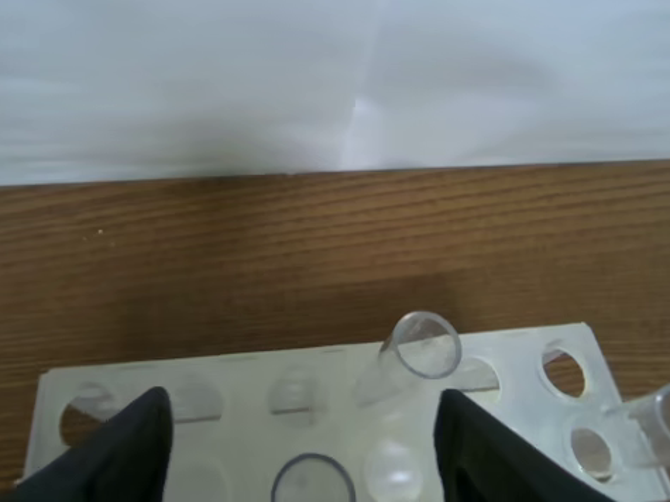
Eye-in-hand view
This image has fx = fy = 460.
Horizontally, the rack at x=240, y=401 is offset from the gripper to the left.
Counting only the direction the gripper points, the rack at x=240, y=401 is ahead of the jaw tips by 3.4 centimetres.
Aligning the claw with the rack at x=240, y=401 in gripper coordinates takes 2.0 centimetres to the left and 2.9 centimetres down.
